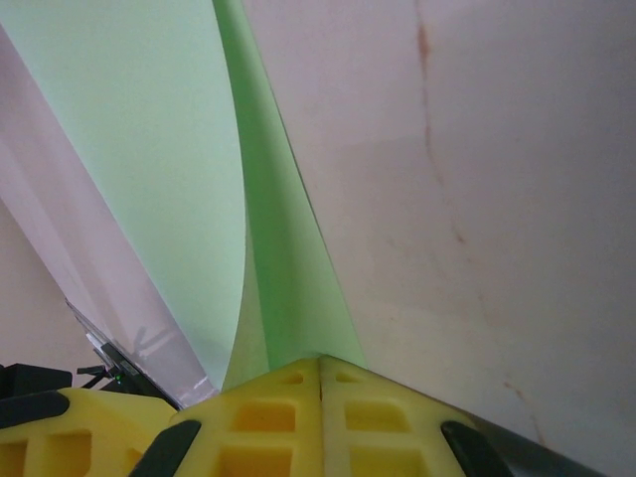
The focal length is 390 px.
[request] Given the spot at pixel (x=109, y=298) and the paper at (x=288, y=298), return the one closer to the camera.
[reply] Comparing how far the spot at pixel (x=109, y=298) and the paper at (x=288, y=298) are from the camera, the nearer is the paper at (x=288, y=298).
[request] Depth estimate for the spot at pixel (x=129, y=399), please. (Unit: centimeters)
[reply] The z-distance from the camera to the spot at pixel (x=129, y=399) is 10.1 centimeters.
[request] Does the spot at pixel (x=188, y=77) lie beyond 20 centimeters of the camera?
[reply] no
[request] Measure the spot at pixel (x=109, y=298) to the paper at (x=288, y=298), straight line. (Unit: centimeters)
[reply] distance from the spot at pixel (x=109, y=298) to the paper at (x=288, y=298) is roughly 25.2 centimeters
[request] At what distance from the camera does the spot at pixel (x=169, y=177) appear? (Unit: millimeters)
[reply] The z-distance from the camera to the spot at pixel (x=169, y=177) is 105 millimeters.
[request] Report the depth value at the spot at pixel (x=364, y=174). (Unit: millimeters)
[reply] Along the camera's viewing axis, the spot at pixel (x=364, y=174) is 56 millimeters out.
